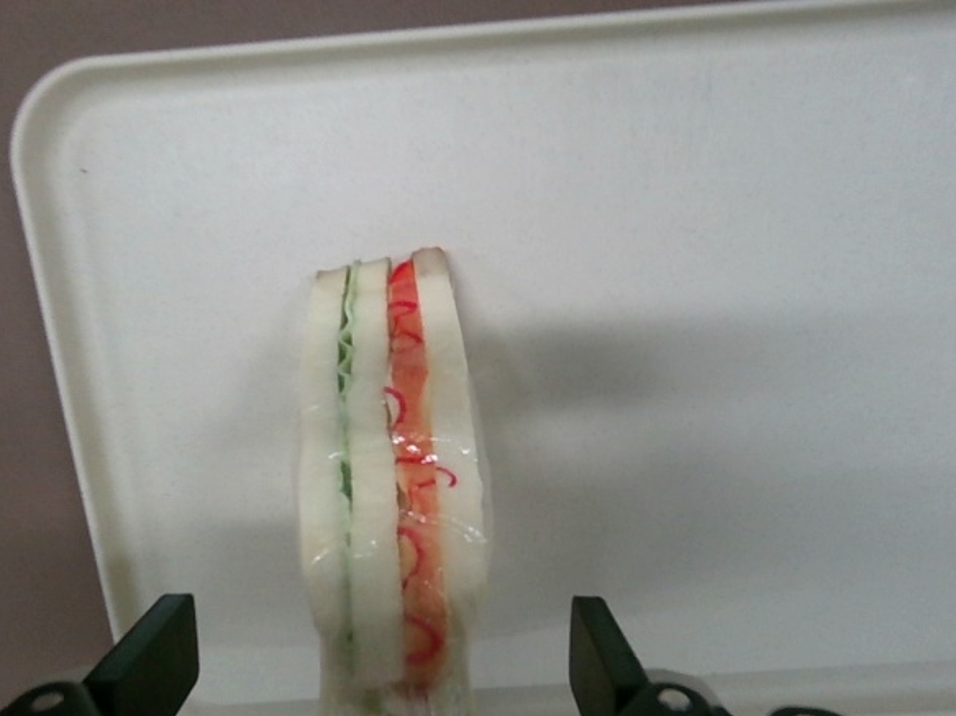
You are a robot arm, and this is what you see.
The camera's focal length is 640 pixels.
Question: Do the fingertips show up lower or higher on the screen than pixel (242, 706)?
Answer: higher

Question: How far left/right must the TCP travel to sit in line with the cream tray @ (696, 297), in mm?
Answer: 105 millimeters right

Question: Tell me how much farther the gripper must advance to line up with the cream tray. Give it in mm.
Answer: 76 millimeters

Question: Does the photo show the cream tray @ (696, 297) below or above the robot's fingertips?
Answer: above

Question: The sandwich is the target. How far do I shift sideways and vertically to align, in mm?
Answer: 2 millimeters right and 31 millimeters up

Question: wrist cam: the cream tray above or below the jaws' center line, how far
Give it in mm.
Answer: 78 millimeters up

